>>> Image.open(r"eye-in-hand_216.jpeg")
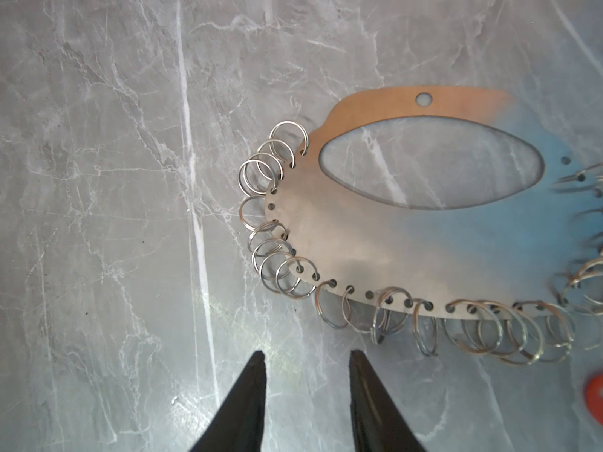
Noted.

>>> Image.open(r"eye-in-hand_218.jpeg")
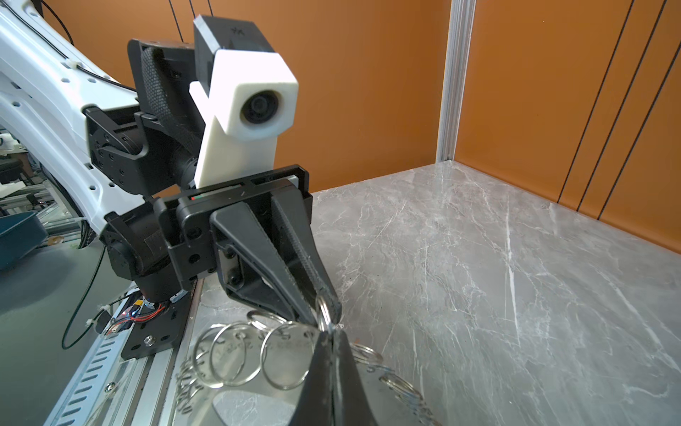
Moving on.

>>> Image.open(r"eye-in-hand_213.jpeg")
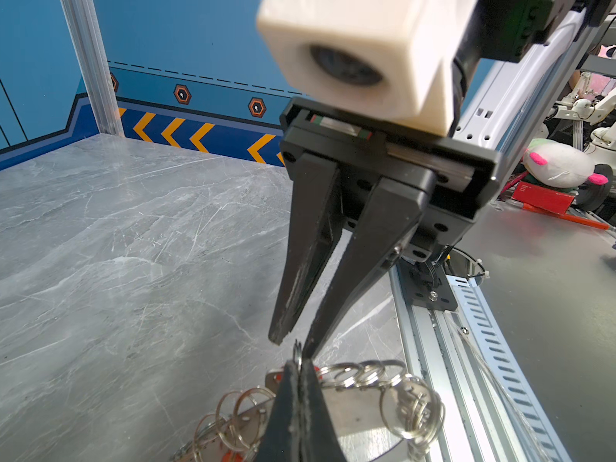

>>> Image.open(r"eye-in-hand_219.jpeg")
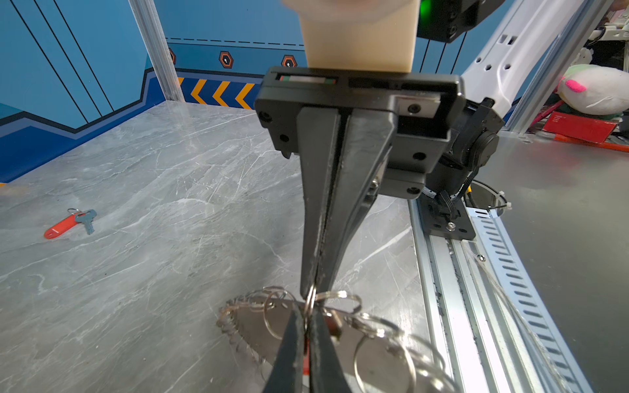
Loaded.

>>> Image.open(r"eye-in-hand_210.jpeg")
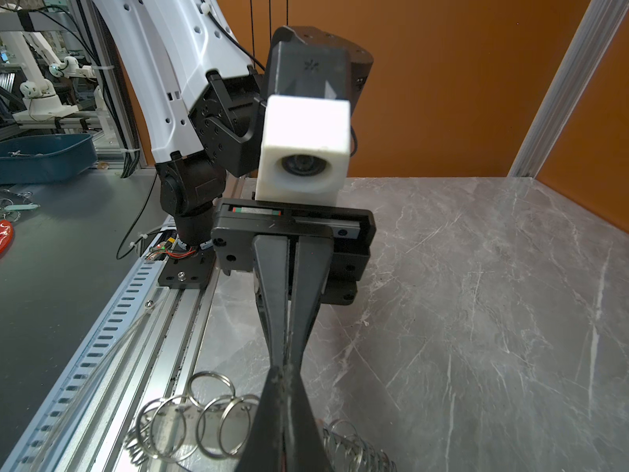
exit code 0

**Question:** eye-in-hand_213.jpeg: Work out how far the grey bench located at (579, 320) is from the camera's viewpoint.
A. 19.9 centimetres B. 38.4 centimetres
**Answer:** B.

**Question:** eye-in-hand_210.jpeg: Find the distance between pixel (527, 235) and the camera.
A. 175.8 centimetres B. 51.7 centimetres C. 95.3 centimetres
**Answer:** B.

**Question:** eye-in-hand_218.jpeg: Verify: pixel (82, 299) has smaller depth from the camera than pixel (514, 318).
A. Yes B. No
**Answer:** B.

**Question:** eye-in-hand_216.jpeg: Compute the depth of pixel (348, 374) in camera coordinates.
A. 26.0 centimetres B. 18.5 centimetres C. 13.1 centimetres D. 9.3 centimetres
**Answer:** C.

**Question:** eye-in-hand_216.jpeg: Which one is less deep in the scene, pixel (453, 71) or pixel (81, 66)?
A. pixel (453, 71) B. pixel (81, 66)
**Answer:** A.

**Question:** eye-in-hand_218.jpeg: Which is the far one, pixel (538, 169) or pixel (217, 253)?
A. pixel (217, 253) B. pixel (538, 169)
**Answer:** B.

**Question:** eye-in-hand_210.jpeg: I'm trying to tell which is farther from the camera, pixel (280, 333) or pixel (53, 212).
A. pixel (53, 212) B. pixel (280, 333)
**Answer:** A.

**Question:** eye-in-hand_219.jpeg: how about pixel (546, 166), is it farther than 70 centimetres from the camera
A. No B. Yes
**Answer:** A.

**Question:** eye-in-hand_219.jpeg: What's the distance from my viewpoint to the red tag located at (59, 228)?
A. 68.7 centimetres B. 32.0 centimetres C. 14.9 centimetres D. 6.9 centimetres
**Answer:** B.

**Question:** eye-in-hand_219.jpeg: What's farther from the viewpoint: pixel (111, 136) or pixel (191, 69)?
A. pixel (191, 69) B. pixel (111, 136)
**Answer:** A.

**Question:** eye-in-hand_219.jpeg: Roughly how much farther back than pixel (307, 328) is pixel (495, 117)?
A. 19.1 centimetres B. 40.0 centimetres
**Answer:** A.

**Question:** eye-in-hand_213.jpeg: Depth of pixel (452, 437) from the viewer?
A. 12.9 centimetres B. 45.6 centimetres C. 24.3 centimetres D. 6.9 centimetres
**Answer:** C.

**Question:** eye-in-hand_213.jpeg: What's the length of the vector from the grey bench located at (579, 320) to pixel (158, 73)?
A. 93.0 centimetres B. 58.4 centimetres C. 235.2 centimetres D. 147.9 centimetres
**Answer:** A.

